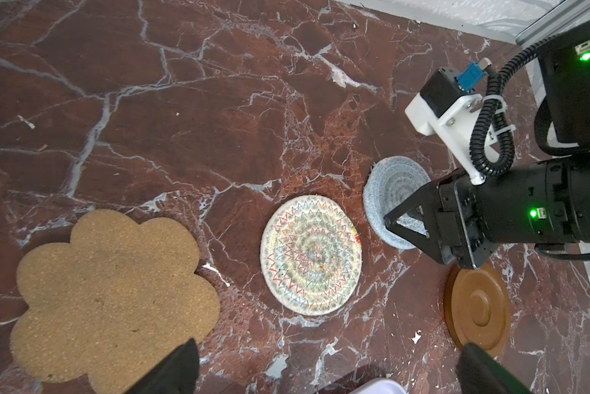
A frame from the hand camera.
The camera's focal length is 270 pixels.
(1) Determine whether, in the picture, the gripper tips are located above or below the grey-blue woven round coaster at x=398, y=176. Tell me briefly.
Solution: In the picture, the gripper tips are below the grey-blue woven round coaster at x=398, y=176.
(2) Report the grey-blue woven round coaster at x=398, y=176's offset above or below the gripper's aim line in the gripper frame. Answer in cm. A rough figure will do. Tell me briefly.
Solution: The gripper should go 3 cm down.
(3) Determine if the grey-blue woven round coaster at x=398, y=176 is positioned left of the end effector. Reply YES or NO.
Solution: NO
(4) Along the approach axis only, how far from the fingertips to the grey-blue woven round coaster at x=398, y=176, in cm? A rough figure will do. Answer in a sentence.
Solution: Projected onto the approach axis, the distance from the fingertips to the grey-blue woven round coaster at x=398, y=176 comes to 25 cm.
